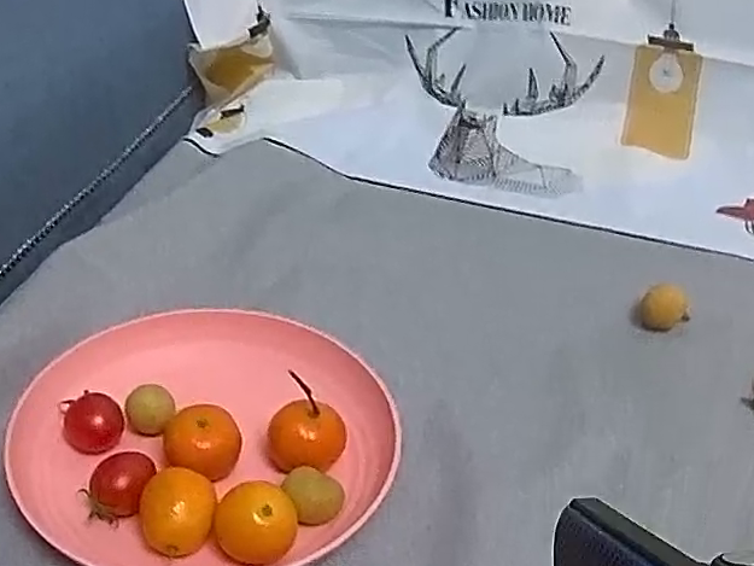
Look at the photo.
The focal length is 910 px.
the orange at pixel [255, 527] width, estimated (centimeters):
4
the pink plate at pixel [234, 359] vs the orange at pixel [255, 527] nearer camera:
orange
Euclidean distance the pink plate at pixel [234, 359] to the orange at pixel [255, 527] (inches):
6
